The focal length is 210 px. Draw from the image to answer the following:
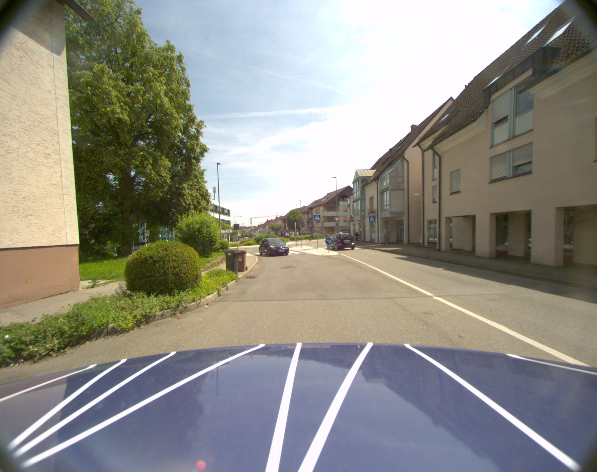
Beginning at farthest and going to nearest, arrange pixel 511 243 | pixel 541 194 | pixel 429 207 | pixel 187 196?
pixel 429 207, pixel 187 196, pixel 511 243, pixel 541 194

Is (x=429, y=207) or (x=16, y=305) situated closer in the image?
(x=16, y=305)

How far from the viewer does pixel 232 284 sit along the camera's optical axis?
692cm

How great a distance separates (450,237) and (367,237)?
15.2 metres

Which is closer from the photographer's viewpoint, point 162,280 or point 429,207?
point 162,280

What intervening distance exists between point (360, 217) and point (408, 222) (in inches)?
311

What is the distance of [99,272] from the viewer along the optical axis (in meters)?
8.82

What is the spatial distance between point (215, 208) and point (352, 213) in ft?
156

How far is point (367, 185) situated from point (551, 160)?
794 inches

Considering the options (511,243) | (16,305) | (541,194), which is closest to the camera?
(16,305)

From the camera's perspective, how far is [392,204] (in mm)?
21835

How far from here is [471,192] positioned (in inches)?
448

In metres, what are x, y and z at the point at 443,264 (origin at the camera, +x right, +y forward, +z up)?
(6.31, 9.20, -1.13)

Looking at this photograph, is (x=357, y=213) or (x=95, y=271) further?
(x=357, y=213)

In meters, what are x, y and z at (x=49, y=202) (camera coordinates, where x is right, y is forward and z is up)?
(-5.80, 4.86, 0.83)

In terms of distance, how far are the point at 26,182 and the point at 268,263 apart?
383 inches

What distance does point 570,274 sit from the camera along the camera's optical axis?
22.0 feet

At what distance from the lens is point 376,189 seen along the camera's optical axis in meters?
24.8

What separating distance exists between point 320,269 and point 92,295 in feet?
24.5

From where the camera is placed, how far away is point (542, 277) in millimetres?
5980

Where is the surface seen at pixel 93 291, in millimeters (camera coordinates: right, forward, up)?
(-5694, 5797, -1464)

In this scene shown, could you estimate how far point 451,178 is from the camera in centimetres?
1283

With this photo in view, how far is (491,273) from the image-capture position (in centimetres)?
718
